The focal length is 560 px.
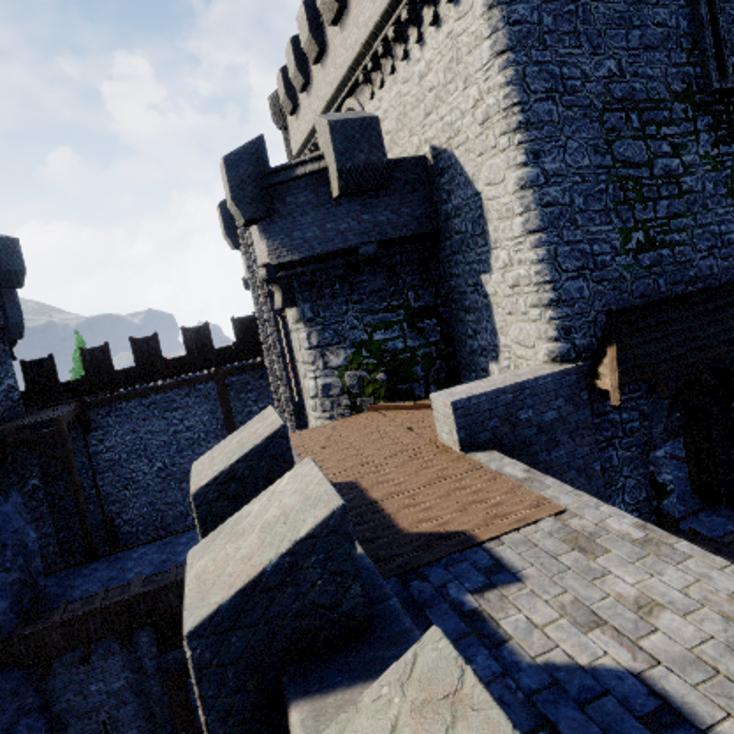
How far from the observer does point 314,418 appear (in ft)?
56.9

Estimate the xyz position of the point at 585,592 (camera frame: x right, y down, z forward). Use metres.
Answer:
(2.24, 2.26, 5.90)

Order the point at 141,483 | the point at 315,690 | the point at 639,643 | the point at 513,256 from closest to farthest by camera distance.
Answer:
1. the point at 315,690
2. the point at 639,643
3. the point at 513,256
4. the point at 141,483

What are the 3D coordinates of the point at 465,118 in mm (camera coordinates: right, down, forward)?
(2274, -5713, 12267)

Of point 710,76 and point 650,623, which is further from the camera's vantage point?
point 710,76

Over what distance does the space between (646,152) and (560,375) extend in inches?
206

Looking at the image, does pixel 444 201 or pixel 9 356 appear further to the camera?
pixel 9 356

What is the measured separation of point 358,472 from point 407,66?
1073cm

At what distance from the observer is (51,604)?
698 inches

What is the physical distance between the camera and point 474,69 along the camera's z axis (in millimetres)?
11412

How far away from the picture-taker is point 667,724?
4.27 metres

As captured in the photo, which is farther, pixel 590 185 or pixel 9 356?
pixel 9 356

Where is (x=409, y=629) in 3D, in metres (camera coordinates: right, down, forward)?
(0.32, 1.85, 4.24)

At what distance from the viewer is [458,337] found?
15.6 metres

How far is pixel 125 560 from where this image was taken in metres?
19.7

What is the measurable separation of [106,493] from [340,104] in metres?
17.5

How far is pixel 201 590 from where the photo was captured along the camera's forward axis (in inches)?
171

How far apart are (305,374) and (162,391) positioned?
8.90m

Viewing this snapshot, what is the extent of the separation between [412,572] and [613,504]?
6756 millimetres

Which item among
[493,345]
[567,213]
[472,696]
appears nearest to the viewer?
[472,696]

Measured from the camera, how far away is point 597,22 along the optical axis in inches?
425

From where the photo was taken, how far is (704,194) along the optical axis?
11.9 m

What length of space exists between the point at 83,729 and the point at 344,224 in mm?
15726
